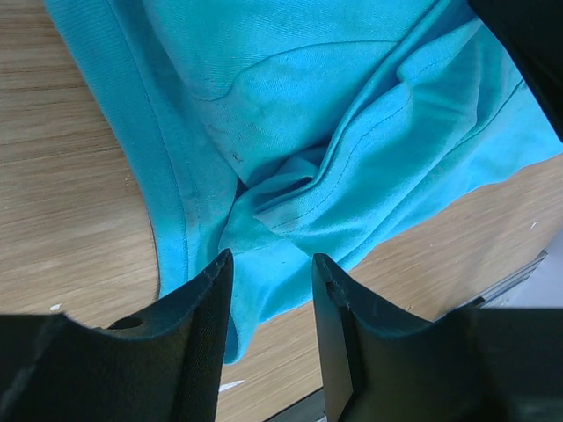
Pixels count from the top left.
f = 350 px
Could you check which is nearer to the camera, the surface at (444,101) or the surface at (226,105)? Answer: The surface at (226,105) is closest.
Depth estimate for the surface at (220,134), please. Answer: 12.2 centimetres from the camera.
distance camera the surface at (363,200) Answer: Depth: 17.3 centimetres.
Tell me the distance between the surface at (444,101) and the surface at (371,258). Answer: Straight line: 15.3 centimetres.
